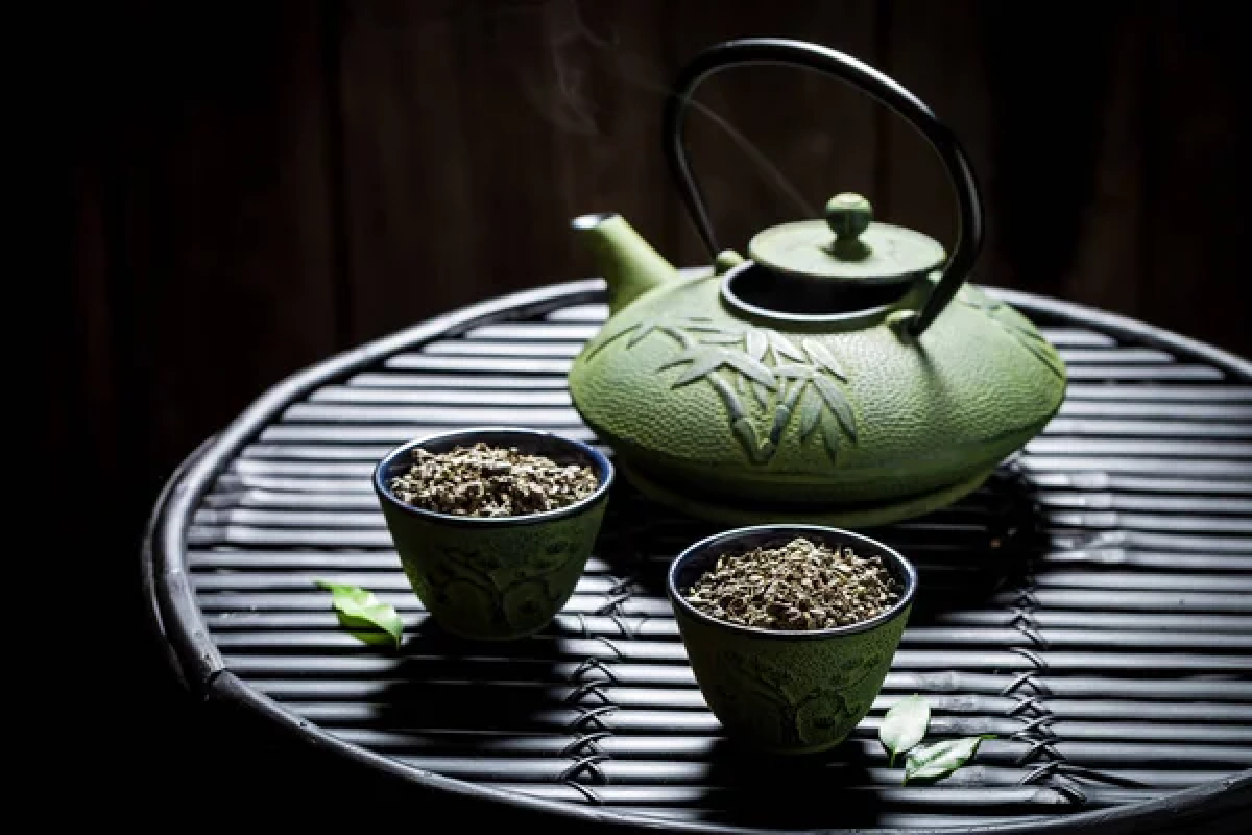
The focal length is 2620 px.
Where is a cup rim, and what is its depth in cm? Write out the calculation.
Position in the image: (785, 531)
Edges: (666, 579), (917, 583)
Apparent size = sqrt((917 - 666)^2 + (583 - 579)^2) = 251 px
Physical size: about 7.5 cm
Depth = focal length * physical size / apparent size = 2620 * 7.5 / 251 = 78.3 cm
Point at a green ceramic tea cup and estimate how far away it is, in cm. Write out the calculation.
Position in the image: (787, 660)
Edges: (670, 602), (881, 683)
Apparent size = sqrt((881 - 670)^2 + (683 - 602)^2) = 226 px
Physical size: about 6.6 cm
Depth = focal length * physical size / apparent size = 2620 * 6.6 / 226 = 76.5 cm
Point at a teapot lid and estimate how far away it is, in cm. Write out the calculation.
Position in the image: (846, 247)
Edges: (750, 243), (946, 253)
Apparent size = sqrt((946 - 750)^2 + (253 - 243)^2) = 196 px
Physical size: about 6.8 cm
Depth = focal length * physical size / apparent size = 2620 * 6.8 / 196 = 90.9 cm
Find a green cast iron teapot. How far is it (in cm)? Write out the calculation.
Position in the image: (808, 347)
Edges: (604, 326), (1063, 380)
Apparent size = sqrt((1063 - 604)^2 + (380 - 326)^2) = 462 px
Physical size: about 15.7 cm
Depth = focal length * physical size / apparent size = 2620 * 15.7 / 462 = 89.0 cm
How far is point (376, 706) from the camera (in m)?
0.806
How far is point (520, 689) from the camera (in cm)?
81.4
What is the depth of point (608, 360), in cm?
91.7
